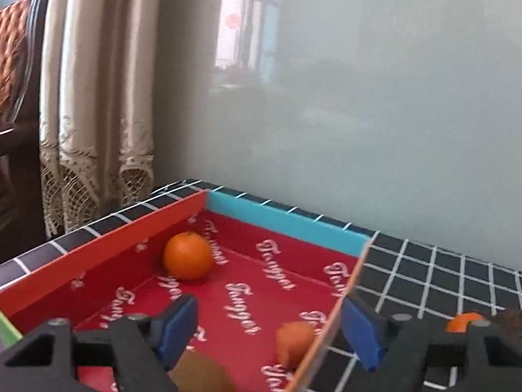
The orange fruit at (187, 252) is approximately 4.2 cm in width.
